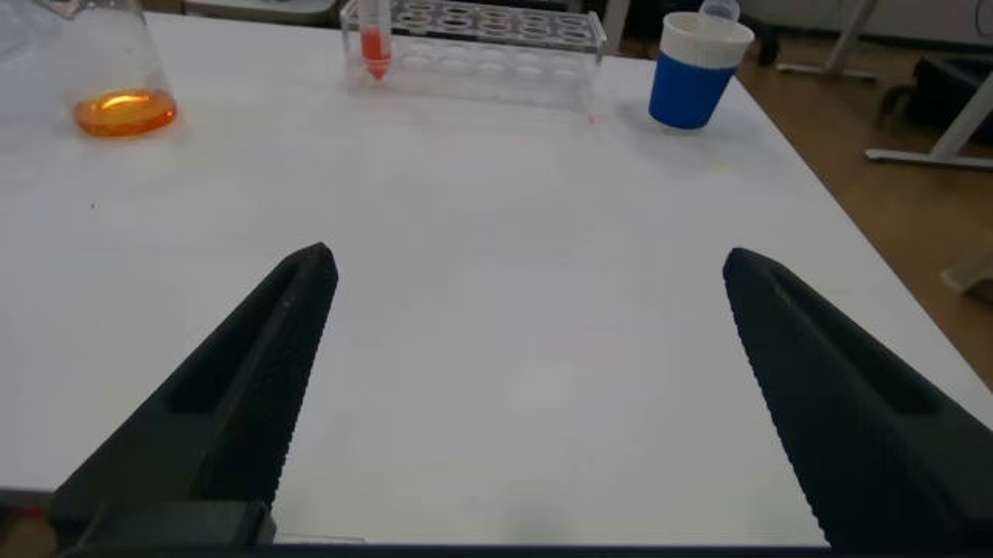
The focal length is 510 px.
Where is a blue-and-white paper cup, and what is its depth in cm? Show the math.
Location: (698, 59)
Edges: (684, 130), (706, 37)
Apparent span = √((706 - 684)² + (130 - 37)²) = 96 px
Real span ≈ 8.6 cm
Depth = focal length × real span / apparent span = 510 × 8.6 / 96 = 45.7 cm
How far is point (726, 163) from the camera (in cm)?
45.8
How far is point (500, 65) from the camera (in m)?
0.476
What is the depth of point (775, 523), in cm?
23.0
